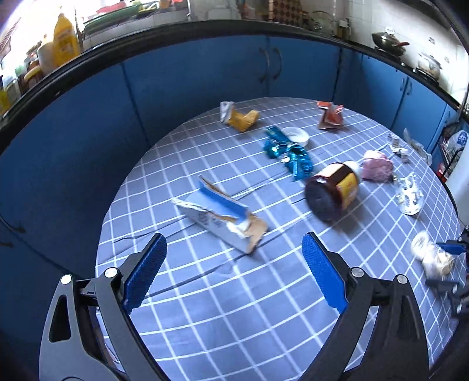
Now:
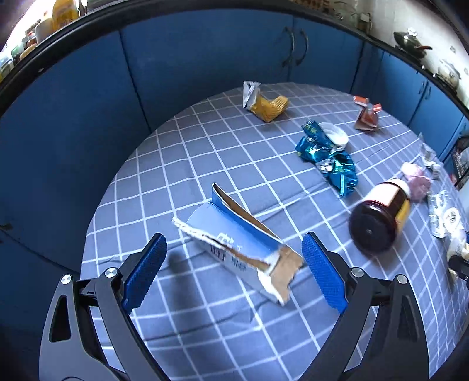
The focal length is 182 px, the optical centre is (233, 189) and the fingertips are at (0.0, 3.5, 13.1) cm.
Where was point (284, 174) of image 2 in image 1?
[253, 168]
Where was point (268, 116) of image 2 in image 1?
[242, 127]
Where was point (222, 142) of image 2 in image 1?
[207, 150]
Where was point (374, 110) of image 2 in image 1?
[336, 110]
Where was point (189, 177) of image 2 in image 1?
[183, 175]
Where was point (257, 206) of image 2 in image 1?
[233, 191]
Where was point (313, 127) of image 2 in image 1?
[273, 130]
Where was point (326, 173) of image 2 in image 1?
[285, 164]
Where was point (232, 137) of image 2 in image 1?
[214, 146]
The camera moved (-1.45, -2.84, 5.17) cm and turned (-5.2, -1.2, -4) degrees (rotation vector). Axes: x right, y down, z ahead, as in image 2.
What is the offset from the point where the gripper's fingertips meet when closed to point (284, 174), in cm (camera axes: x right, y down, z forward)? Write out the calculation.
In image 1: (253, 168)
Lens distortion: small
With the camera's turn undone = (253, 168) rotated by (5.2, 1.2, 4) degrees = (259, 153)
Shift in x = 259 - 284 = -25 px
Pixels from centre = 259 - 233 = 26 px
Depth = (focal length × move right - pixels from centre × move ahead) / shift = (182 × (-1.45) - 26 × 5.17) / (-25) = (-263.9 - 134.42) / (-25) = -398.32 / (-25) = 15.9 cm
Right of the camera = (x - centre x) × depth / focal length = (284 - 233) × 15.9 / 182 = 4.5 cm
Down from the camera = (y - centre y) × depth / focal length = (174 - 189) × 15.9 / 182 = -1.3 cm
Offset = (right, down, depth) - fingertips = (4.5, -1.3, 15.9) - (0.0, 3.5, 13.1) = (4.5, -4.8, 2.8) cm
If I closed now, would that point be between the fingertips? no
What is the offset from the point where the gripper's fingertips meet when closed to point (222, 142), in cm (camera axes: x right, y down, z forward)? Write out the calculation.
In image 1: (207, 150)
Lens distortion: too large to triangulate
Depth ≈ 18.1 cm
Right of the camera ≈ -1.2 cm
Down from the camera ≈ -4.8 cm
Offset = (right, down, depth) - fingertips = (-1.2, -4.8, 18.1) - (0.0, 3.5, 13.1) = (-1.2, -8.3, 5.0) cm
If I closed now, would that point be between the fingertips? no
